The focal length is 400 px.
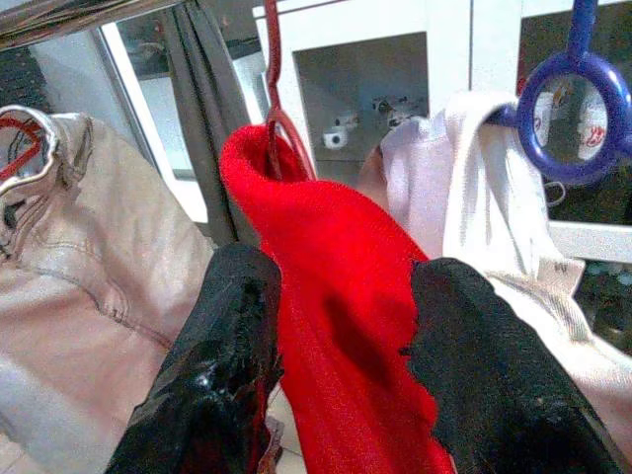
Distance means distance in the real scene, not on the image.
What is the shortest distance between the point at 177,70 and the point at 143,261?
0.779 metres

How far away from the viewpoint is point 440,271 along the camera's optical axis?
88 millimetres

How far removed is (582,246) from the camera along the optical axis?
0.579 meters

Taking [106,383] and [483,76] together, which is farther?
[483,76]

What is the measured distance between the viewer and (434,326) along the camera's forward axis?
0.289 feet

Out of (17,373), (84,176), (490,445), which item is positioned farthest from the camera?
(84,176)

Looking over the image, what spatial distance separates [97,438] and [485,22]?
23.92 inches

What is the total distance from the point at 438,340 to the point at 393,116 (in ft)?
2.221

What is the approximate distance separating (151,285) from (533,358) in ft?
1.459

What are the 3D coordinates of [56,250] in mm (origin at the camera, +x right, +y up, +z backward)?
(-222, -15, -341)

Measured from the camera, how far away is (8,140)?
14.97 inches

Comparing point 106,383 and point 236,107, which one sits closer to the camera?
point 106,383

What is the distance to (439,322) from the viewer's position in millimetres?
86

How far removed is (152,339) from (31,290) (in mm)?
148

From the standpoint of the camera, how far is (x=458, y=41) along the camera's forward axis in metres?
0.537

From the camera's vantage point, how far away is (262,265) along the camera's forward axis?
0.085m

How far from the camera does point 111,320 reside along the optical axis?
1.245 ft

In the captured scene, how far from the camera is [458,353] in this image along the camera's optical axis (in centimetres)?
7.6

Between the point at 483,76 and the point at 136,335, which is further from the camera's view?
the point at 483,76

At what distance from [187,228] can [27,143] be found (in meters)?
0.196

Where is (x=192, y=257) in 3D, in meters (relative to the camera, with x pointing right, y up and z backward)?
(-0.158, -0.032, -0.510)

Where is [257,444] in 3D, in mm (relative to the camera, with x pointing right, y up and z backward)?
(-10, -35, -66)

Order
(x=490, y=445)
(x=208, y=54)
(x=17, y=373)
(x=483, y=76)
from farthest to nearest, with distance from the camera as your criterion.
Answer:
(x=208, y=54) → (x=483, y=76) → (x=17, y=373) → (x=490, y=445)
